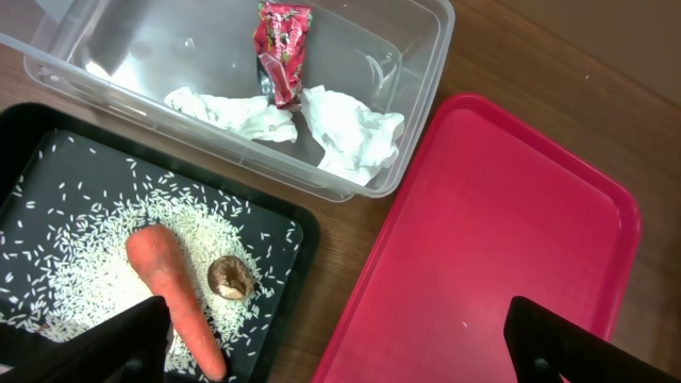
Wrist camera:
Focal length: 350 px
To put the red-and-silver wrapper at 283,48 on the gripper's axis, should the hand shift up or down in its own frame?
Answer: up
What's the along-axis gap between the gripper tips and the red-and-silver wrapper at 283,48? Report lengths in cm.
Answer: ~30.0cm
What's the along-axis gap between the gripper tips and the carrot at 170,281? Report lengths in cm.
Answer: ~14.9cm
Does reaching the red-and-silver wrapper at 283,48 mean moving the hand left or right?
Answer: left
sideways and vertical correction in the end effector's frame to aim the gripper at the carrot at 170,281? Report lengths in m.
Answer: left 0.139m, down 0.117m
